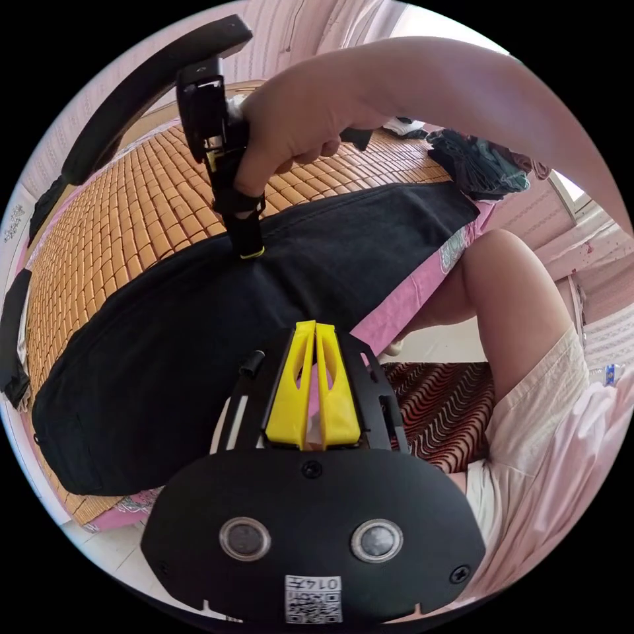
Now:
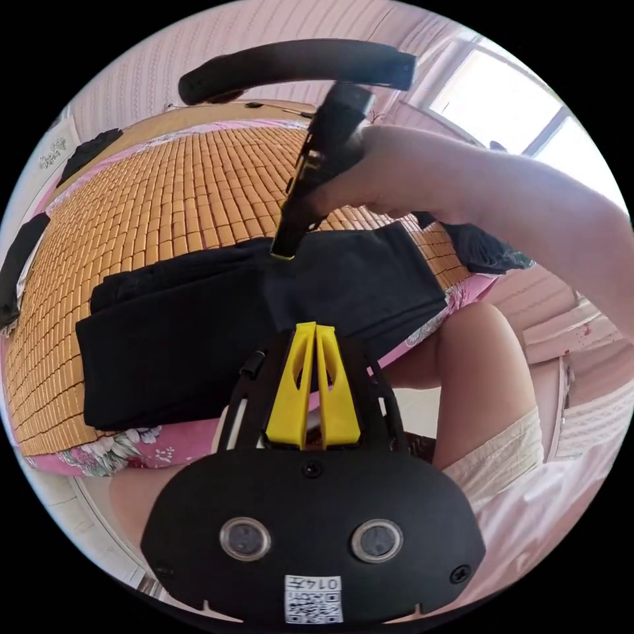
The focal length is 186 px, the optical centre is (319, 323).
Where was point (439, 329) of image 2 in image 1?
[460, 261]
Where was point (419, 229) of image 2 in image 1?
[415, 164]
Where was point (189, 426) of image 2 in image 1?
hidden
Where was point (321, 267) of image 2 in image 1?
[348, 212]
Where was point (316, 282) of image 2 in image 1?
[349, 227]
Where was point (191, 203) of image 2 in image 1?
[180, 187]
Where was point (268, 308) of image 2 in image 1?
[312, 261]
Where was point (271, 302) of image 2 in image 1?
[313, 254]
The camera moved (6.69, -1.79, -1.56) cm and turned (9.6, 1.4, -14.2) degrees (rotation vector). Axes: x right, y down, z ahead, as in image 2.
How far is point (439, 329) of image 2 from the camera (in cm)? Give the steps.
Match in image 1: (460, 261)
Lens distortion: too large to triangulate
Depth by eye ≈ 39.6 cm
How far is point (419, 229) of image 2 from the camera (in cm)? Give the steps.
Match in image 1: (415, 164)
Lens distortion: too large to triangulate
Depth by eye ≈ 45.7 cm
